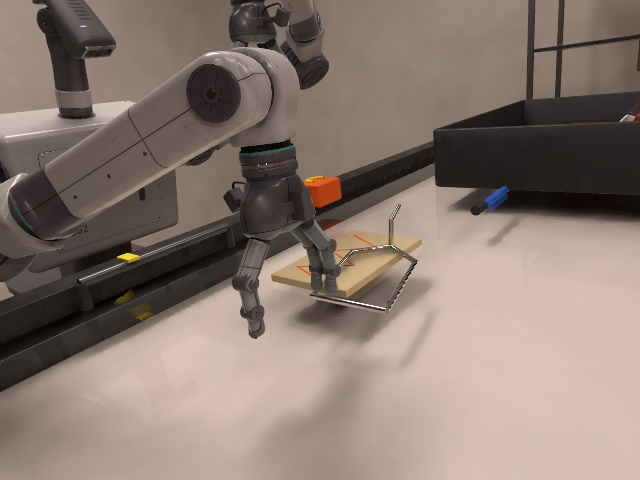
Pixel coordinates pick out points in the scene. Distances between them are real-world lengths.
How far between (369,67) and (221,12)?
1590 millimetres

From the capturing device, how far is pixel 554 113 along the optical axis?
1548 mm

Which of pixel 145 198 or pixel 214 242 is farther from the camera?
pixel 145 198

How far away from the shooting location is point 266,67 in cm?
41.3

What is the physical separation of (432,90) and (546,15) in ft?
2.870

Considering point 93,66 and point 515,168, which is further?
point 93,66

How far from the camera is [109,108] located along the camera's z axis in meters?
1.000

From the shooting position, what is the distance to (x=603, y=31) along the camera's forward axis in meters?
2.717

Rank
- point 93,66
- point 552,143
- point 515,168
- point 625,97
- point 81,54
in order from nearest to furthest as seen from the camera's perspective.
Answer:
point 81,54 < point 552,143 < point 515,168 < point 625,97 < point 93,66

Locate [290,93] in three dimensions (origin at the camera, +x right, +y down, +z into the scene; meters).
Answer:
(-0.029, -0.142, 0.443)

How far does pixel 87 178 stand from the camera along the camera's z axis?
426 millimetres

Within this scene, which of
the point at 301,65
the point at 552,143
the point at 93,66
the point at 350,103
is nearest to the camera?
the point at 552,143

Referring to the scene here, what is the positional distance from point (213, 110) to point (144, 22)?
155.36 inches

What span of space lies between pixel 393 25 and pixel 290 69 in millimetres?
3442

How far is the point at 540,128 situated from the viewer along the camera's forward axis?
3.091 feet

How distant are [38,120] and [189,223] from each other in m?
3.438

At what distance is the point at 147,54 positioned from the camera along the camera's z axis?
3.746 metres

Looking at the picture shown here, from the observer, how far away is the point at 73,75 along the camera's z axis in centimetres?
87.0

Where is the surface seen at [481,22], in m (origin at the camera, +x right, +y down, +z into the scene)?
(1.102, -1.484, 3.114)

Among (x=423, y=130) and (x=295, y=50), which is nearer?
(x=295, y=50)

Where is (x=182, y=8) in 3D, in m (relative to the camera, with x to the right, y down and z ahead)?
(-1.188, -2.001, 3.946)

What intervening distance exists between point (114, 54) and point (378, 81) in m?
2.085

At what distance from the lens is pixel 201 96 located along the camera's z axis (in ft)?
1.215
